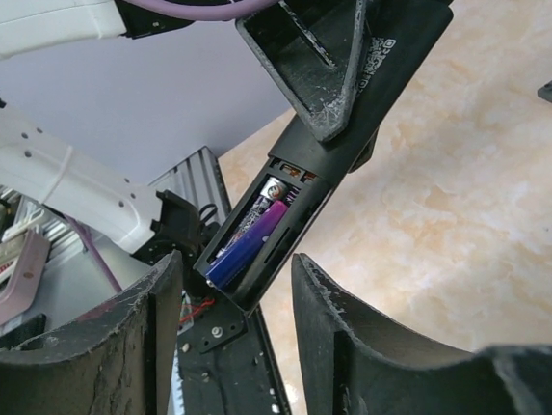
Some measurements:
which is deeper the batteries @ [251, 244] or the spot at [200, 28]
the spot at [200, 28]
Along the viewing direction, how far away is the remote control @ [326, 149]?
169 mm
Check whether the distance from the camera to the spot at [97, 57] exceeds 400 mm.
yes
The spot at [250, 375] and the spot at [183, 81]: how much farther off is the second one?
237 mm
